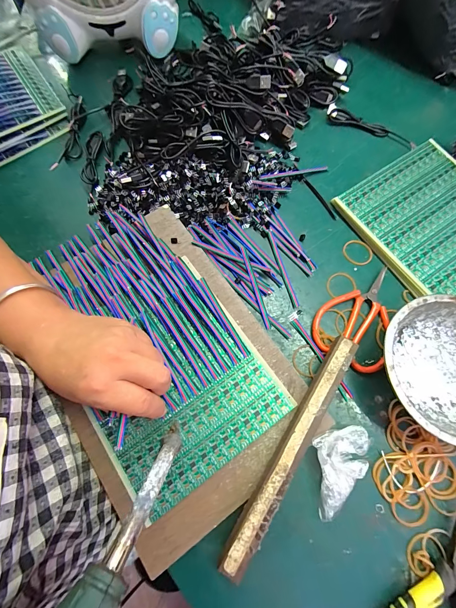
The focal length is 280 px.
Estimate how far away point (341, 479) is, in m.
0.228
